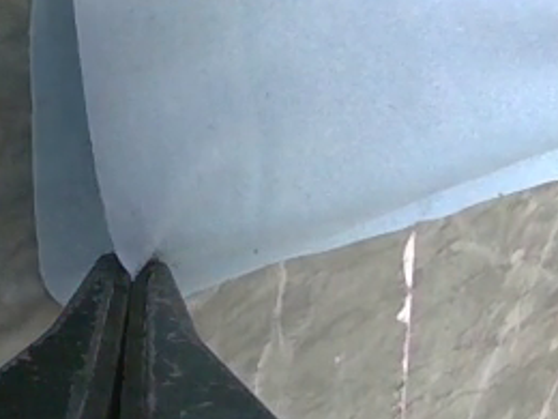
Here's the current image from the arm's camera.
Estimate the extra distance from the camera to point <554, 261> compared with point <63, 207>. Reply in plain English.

About 91 mm.

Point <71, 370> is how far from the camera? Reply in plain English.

95 mm or so.

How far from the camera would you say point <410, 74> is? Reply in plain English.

About 162 mm.

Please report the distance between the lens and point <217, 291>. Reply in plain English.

Approximately 179 mm.

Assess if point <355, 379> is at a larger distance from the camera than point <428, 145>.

Yes.

